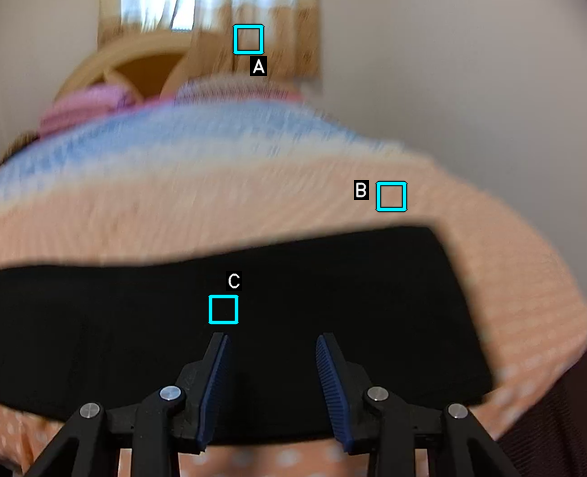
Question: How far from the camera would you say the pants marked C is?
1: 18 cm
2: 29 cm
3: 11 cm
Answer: 1: 18 cm

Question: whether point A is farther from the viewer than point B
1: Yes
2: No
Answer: 1: Yes

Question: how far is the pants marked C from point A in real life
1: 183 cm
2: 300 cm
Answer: 1: 183 cm

